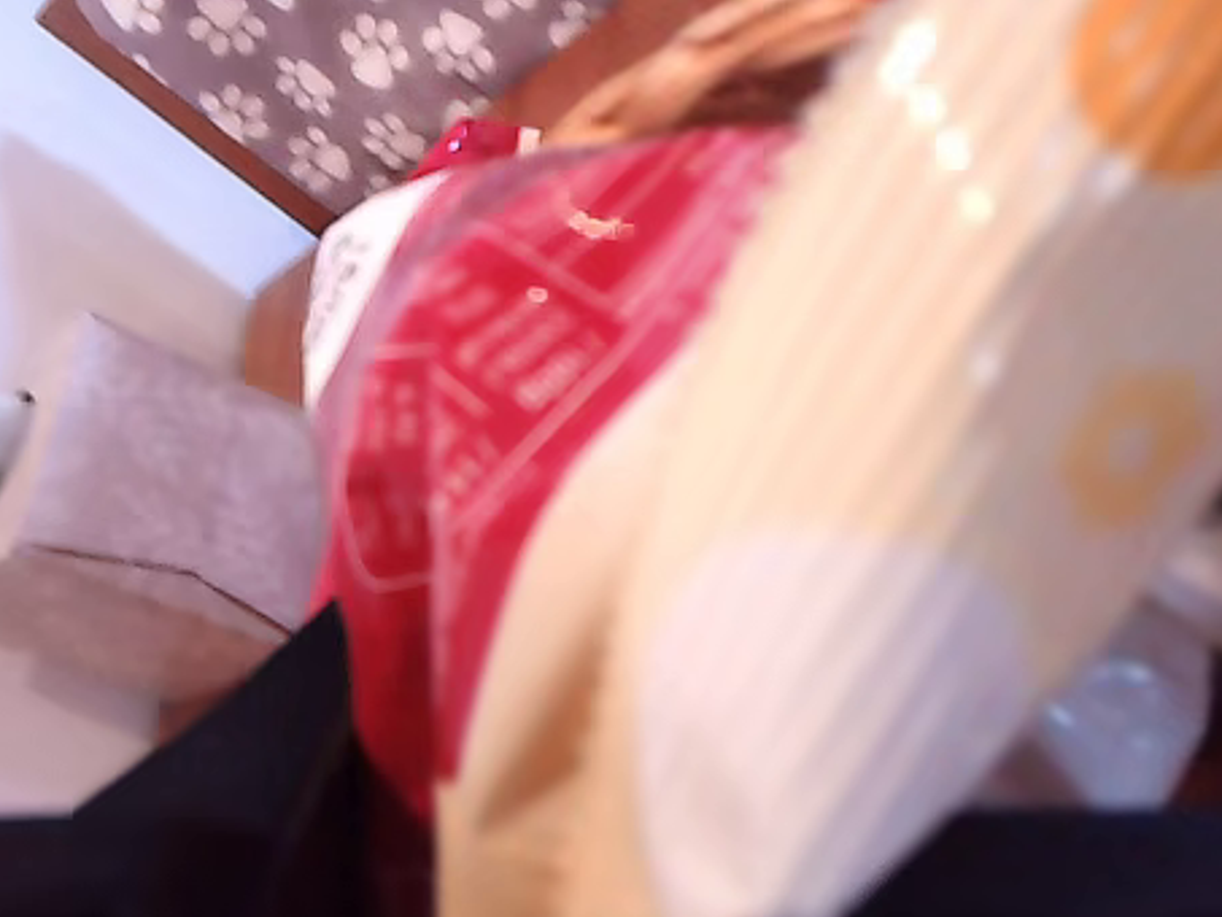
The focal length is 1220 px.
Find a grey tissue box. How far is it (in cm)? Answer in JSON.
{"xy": [136, 513], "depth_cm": 43.8}
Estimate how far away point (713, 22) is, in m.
0.202
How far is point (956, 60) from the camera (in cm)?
5.4
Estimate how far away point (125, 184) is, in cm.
66.8
